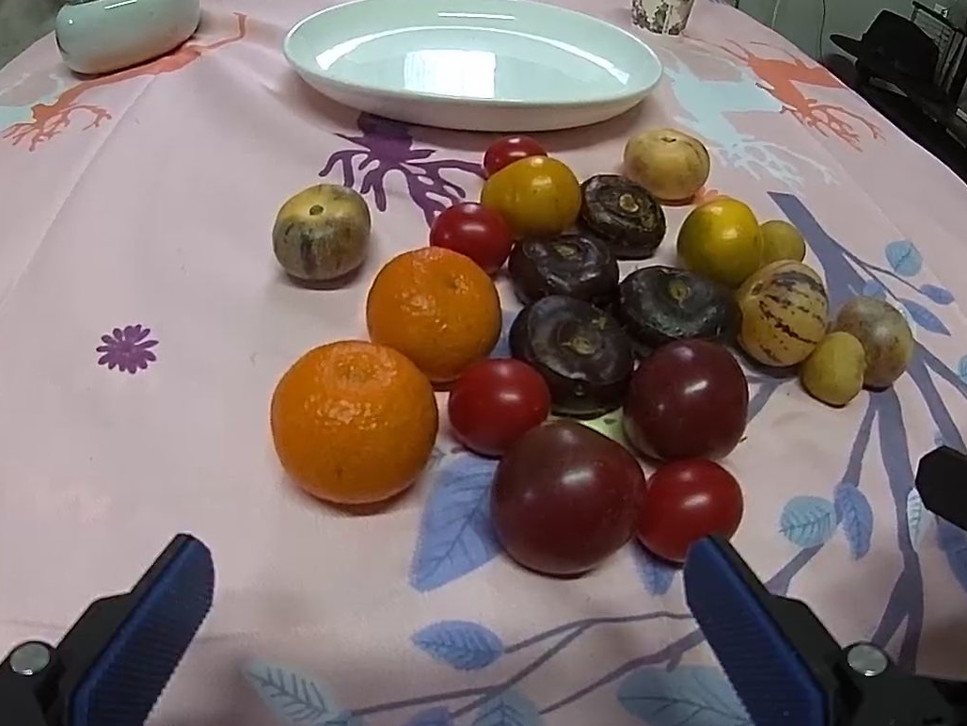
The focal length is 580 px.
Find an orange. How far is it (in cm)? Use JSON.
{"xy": [350, 413], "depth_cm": 14.3}
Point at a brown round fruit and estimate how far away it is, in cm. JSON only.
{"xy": [575, 346], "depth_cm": 18.4}
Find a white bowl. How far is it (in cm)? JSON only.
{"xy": [130, 9], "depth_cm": 35.4}
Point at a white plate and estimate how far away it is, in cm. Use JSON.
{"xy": [418, 56], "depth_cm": 37.3}
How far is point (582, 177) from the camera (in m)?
0.28
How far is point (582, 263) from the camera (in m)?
0.21
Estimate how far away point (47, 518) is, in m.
0.15
